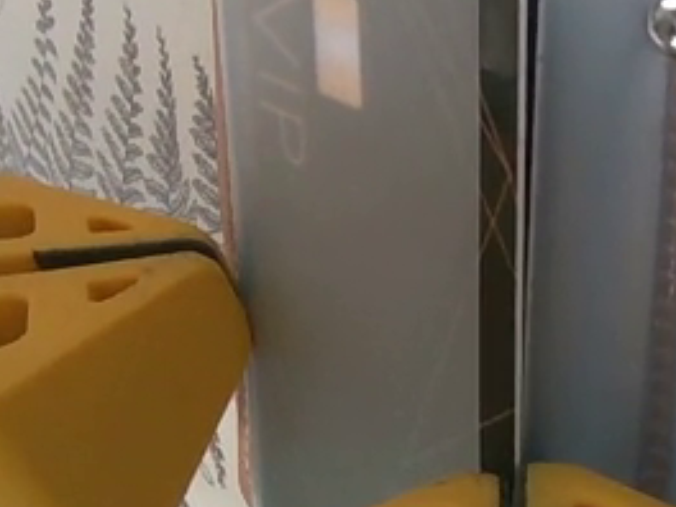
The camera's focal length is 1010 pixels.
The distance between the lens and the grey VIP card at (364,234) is 11.2 cm.
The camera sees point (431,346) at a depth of 10.6 cm.
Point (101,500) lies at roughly 11.6 cm from the camera.
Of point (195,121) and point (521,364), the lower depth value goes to point (521,364).
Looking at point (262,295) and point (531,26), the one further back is point (262,295).
